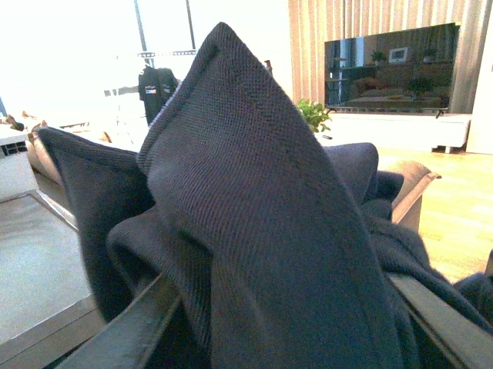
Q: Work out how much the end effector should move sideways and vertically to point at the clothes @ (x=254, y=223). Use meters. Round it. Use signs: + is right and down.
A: -0.01, -0.03
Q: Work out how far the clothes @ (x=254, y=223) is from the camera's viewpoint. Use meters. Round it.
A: 0.06
